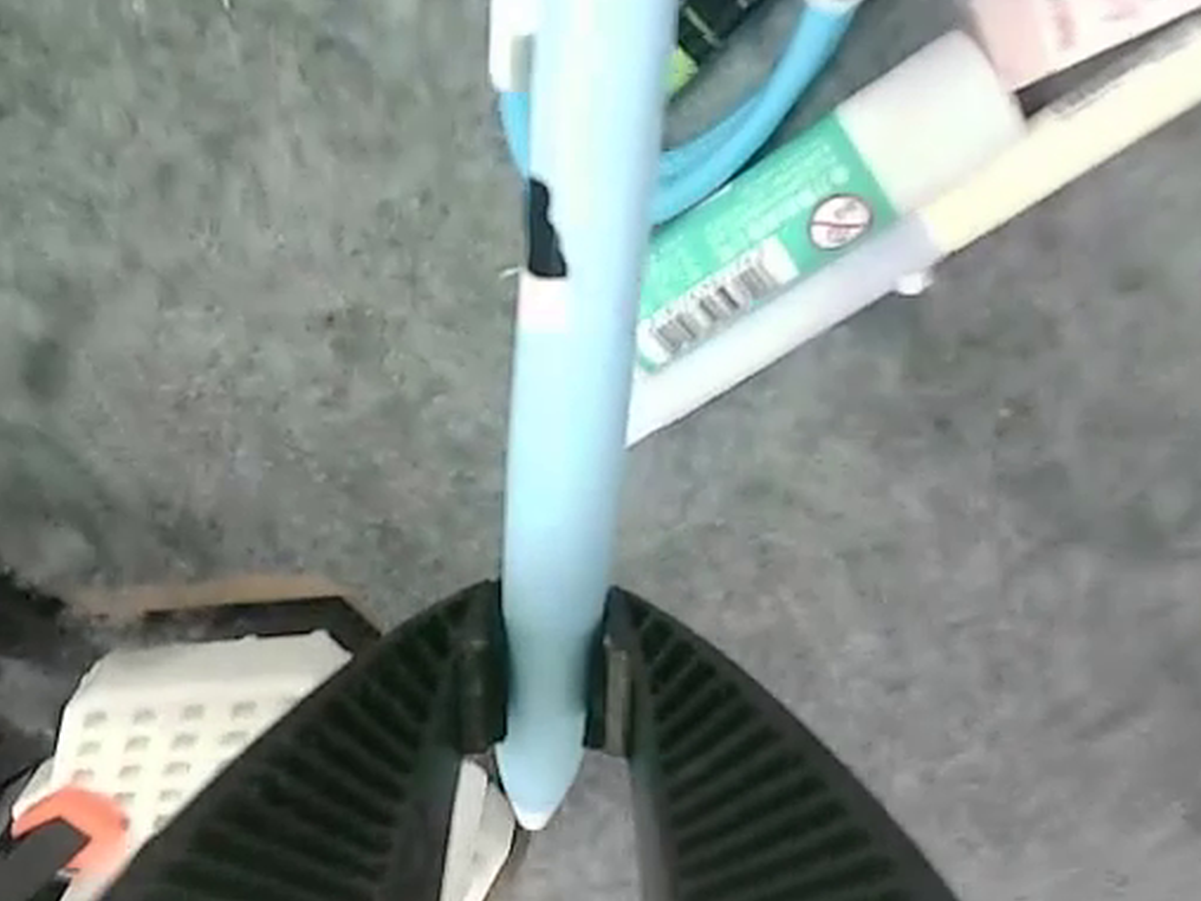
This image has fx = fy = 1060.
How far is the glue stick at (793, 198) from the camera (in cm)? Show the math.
True span ~ 1.9 cm
Opposite edges: (767, 159), (835, 259)
Span in pixels = sqrt((835 - 767)**2 + (259 - 159)**2) = 121 px
Distance = focal length * true span / span in pixels = 1060 * 1.9 / 121 = 16.6 cm
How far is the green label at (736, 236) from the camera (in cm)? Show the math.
True span ~ 1.9 cm
Opposite edges: (711, 196), (773, 294)
Span in pixels = sqrt((773 - 711)**2 + (294 - 196)**2) = 116 px
Distance = focal length * true span / span in pixels = 1060 * 1.9 / 116 = 17.4 cm
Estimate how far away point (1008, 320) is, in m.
0.189
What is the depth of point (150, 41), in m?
0.175
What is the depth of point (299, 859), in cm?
8.8
